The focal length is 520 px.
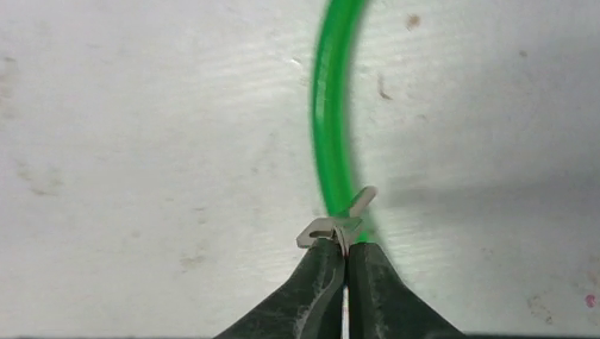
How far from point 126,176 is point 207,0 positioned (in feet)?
0.295

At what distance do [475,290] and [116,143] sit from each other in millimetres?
174

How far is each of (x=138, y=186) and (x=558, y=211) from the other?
18.5 centimetres

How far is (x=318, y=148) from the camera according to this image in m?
0.209

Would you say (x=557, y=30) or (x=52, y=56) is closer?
(x=557, y=30)

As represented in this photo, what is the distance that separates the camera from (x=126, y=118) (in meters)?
0.245

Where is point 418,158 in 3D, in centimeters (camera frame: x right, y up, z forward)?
(4.8, 0.4, 20.5)

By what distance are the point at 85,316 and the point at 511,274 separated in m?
0.212

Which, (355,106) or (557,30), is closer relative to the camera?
(557,30)

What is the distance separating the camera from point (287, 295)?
0.099 metres

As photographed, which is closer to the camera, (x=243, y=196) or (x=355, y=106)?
(x=355, y=106)

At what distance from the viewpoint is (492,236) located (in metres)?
0.201

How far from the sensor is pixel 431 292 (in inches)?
8.41

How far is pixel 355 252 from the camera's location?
0.419 ft

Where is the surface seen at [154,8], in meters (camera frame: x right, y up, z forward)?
(-0.061, 0.069, 0.231)

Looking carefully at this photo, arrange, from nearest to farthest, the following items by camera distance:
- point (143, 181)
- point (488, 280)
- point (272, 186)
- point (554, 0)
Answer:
point (554, 0)
point (488, 280)
point (272, 186)
point (143, 181)

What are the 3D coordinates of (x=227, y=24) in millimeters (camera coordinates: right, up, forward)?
(-29, 60, 221)

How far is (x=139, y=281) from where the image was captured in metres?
0.260

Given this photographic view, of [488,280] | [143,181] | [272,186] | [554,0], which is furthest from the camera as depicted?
[143,181]

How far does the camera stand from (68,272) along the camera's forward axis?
0.273m

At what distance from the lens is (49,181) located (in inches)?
10.46

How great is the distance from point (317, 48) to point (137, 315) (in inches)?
6.33
